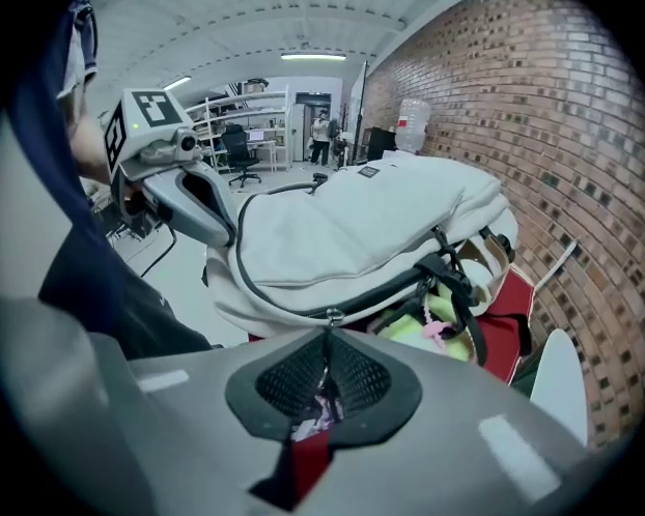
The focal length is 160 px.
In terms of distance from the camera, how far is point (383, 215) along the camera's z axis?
0.17 m

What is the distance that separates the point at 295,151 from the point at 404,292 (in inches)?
203.10

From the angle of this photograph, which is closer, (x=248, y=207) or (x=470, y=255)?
(x=470, y=255)

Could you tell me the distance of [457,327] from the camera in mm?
95

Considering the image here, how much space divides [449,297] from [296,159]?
5.21 meters

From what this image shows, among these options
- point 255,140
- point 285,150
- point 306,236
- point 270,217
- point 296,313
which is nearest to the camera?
point 296,313

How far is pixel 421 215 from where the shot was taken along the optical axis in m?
0.15

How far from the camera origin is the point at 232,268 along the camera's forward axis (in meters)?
0.14

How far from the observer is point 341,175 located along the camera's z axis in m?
0.32

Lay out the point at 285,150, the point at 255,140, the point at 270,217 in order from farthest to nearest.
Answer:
the point at 285,150, the point at 255,140, the point at 270,217

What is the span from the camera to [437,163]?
22.8cm

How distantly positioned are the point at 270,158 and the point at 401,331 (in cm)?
420.9

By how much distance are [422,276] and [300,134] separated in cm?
514.7

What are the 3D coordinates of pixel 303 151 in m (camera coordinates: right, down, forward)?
(-0.603, -3.197, 4.137)

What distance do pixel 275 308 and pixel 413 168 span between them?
0.32 meters

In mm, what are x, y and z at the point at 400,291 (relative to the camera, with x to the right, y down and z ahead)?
(68, 30, 126)

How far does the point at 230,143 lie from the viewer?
2311mm

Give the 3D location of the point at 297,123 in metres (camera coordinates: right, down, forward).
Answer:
(-0.750, -3.755, 3.529)

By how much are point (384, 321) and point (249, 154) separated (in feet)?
12.15

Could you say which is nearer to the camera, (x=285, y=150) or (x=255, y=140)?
(x=255, y=140)

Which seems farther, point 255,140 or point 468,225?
point 255,140

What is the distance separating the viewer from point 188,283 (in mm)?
1105

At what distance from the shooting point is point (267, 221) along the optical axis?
0.22m
